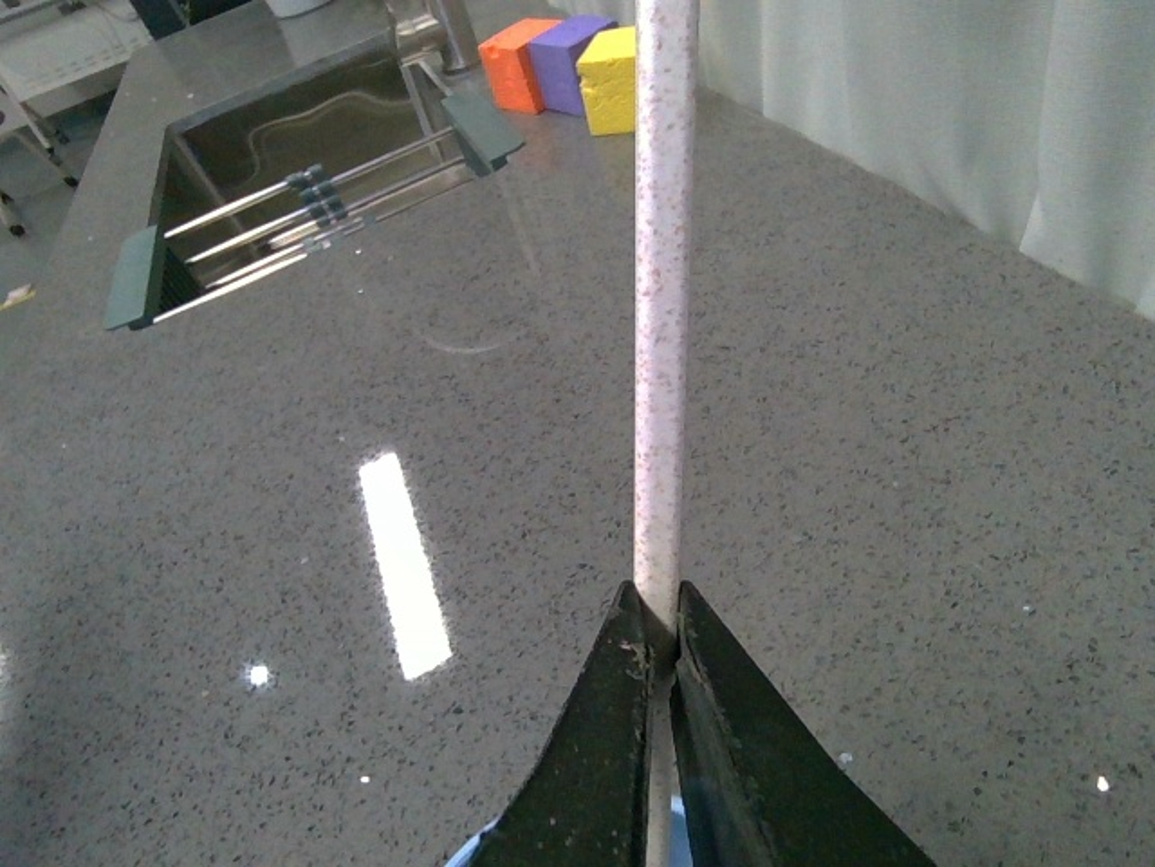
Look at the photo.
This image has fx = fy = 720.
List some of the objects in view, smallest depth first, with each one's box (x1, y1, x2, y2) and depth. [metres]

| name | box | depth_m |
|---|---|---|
| white curtain | [700, 0, 1155, 318] | 0.345 |
| yellow block | [578, 27, 635, 135] | 0.566 |
| purple block | [529, 14, 617, 116] | 0.622 |
| orange block | [480, 18, 561, 114] | 0.666 |
| metal sink rack | [105, 47, 523, 329] | 0.682 |

